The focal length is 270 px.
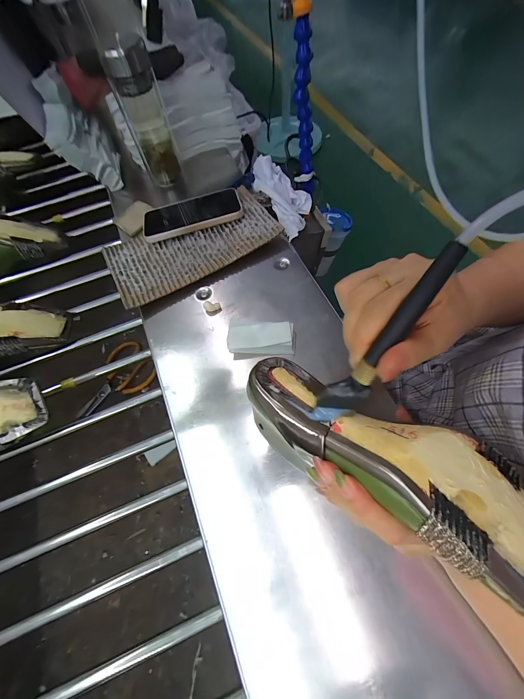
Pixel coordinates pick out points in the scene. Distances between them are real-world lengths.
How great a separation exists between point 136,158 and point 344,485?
0.623 m

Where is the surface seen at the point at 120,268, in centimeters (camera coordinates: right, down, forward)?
(-21.0, -12.0, 40.3)

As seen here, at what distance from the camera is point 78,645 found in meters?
0.408

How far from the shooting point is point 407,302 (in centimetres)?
16.7

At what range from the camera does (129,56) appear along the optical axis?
351 mm

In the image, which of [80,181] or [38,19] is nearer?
[38,19]

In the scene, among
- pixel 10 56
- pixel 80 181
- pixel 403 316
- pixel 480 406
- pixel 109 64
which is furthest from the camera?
pixel 80 181

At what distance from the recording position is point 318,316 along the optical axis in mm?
364

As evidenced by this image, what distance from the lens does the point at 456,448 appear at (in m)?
0.177

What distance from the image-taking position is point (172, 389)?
2.076ft

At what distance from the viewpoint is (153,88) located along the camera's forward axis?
1.333ft

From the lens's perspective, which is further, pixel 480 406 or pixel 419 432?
pixel 480 406

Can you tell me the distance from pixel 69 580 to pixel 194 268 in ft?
1.779

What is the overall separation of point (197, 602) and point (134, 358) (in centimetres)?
39.1

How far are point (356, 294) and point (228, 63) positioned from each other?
62.98 inches

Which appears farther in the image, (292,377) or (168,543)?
(168,543)

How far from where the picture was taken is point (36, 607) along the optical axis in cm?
43.3

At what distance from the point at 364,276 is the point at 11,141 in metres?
0.830

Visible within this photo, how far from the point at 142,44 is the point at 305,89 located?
21.9 cm

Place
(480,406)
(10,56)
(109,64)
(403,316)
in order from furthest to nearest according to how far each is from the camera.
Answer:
(10,56)
(109,64)
(480,406)
(403,316)

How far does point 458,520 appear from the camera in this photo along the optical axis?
146 mm

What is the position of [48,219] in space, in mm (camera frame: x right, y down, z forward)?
(-436, -265, 554)

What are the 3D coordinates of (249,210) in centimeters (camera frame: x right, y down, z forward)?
(-1.9, -22.0, 43.1)
